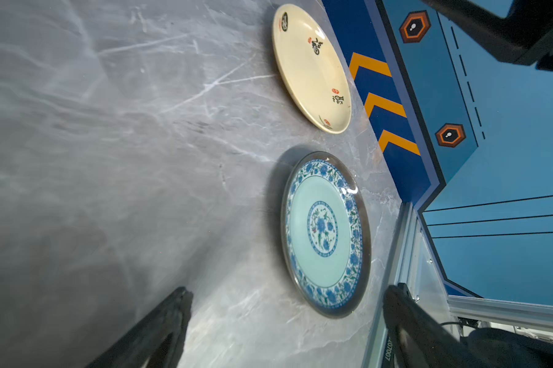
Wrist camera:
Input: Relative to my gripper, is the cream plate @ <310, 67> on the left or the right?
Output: Hmm, right.
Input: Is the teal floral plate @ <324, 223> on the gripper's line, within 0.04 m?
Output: No.
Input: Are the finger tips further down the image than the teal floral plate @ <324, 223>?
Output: Yes.
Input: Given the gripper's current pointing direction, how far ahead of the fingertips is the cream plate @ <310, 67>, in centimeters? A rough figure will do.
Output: 25 cm.
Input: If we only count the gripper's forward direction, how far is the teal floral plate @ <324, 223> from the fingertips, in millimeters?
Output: That'd be 122 mm.
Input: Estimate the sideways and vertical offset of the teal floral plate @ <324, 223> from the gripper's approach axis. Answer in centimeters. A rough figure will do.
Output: The gripper should go 4 cm to the right and 5 cm down.
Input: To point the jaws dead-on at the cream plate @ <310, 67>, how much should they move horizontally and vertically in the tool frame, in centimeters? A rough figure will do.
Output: The in-plane displacement from the gripper axis to the cream plate @ <310, 67> amounts to 3 cm to the right and 9 cm up.
